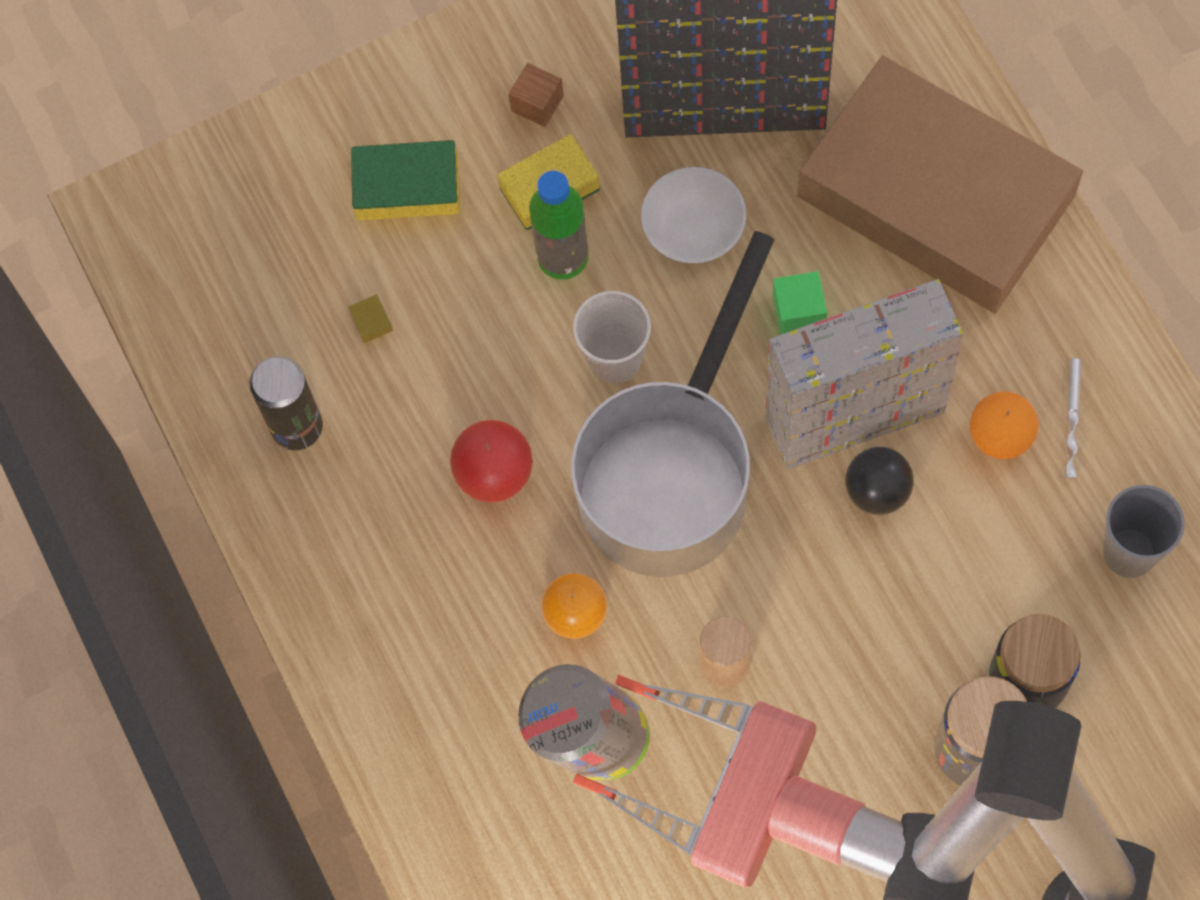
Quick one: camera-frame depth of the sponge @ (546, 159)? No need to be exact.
9 feet.

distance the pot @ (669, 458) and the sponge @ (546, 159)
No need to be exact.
1 foot.

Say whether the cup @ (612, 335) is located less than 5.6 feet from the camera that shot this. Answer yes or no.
No.

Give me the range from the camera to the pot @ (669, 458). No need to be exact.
9 feet.

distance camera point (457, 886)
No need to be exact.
8 feet.

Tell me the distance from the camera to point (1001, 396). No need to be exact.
8 feet.

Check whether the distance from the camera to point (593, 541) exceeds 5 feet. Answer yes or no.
Yes.

